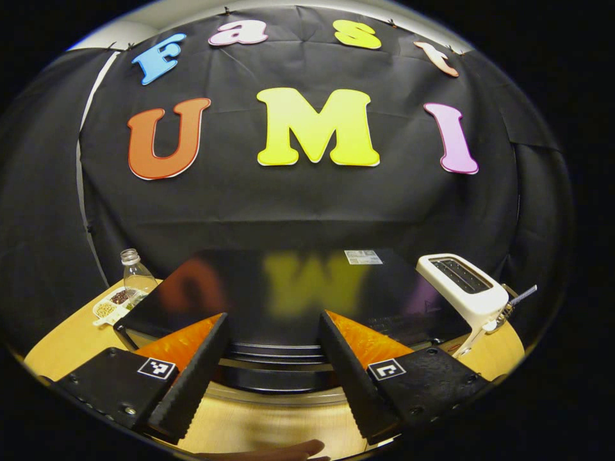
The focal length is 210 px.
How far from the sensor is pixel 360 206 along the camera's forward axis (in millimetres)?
528

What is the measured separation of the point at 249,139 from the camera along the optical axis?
1.544 feet

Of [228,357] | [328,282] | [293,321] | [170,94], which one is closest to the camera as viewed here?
[228,357]

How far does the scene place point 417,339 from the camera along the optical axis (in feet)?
0.380

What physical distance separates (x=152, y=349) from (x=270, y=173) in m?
0.493

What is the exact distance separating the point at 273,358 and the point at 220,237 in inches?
18.81

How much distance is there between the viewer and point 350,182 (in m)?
0.515

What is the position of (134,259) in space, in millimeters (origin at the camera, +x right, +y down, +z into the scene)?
(-252, 48, 218)

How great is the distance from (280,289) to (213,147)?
0.476 metres

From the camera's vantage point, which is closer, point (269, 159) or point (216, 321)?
point (216, 321)

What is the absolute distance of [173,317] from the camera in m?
0.132

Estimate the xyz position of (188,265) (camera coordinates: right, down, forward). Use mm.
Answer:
(-156, 53, 233)

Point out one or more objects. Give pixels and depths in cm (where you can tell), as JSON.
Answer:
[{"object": "white toaster", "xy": [463, 288]}, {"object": "glossy black electric oven", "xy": [280, 288], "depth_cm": 19.3}]

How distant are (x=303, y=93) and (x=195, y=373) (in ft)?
2.117

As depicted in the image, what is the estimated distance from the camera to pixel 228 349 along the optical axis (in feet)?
0.369

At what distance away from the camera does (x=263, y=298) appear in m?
0.176

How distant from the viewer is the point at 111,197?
0.451m

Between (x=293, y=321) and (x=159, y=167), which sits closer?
(x=293, y=321)
